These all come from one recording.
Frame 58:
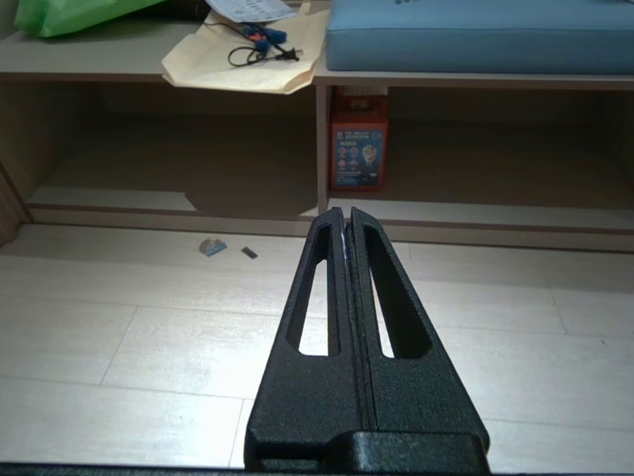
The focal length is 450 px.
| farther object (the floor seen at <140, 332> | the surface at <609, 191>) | surface at <609, 191> |
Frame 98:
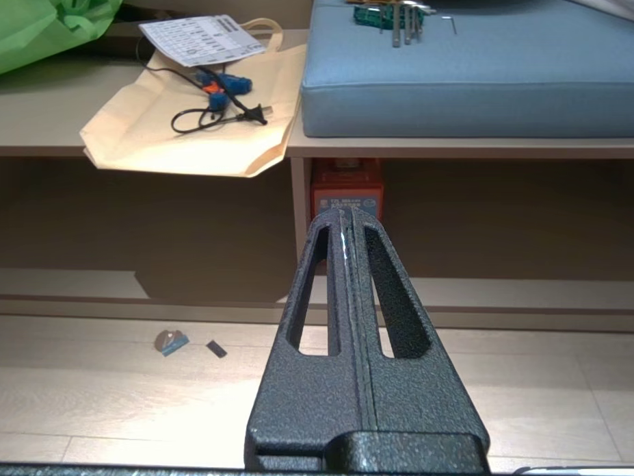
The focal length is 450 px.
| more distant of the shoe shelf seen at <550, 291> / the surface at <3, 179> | surface at <3, 179> |
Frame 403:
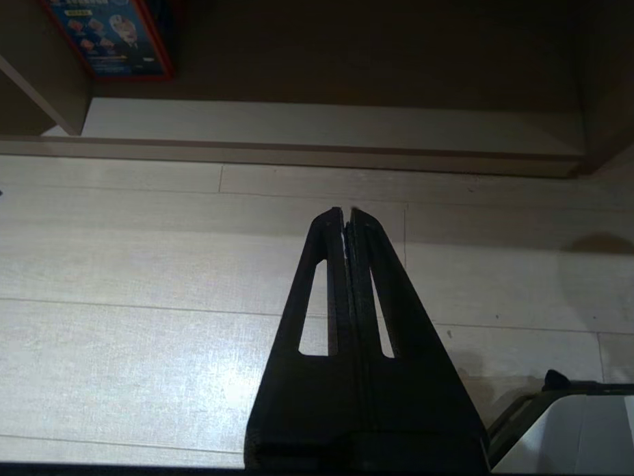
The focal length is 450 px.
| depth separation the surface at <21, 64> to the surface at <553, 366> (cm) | 10.6 |
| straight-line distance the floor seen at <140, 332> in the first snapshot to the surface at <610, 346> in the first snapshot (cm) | 96.0 |
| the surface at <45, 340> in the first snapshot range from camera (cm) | 91.6 |
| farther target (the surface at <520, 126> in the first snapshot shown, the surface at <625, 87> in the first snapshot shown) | surface at <520, 126> in the first snapshot shown |
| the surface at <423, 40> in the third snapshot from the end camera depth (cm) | 81.8 |
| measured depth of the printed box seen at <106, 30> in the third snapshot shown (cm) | 61.5 |
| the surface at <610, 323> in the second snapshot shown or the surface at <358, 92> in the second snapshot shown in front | surface at <358, 92> in the second snapshot shown |
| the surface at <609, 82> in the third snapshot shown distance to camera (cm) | 62.3 |
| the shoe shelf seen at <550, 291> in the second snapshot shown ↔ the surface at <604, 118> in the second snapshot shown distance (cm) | 38.1 |
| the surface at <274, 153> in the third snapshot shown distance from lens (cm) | 70.9 |
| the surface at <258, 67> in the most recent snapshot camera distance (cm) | 71.3 |
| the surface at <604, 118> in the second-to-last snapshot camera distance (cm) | 61.9 |
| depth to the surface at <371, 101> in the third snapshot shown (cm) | 69.6 |
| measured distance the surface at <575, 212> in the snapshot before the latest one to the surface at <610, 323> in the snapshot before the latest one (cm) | 28.0 |
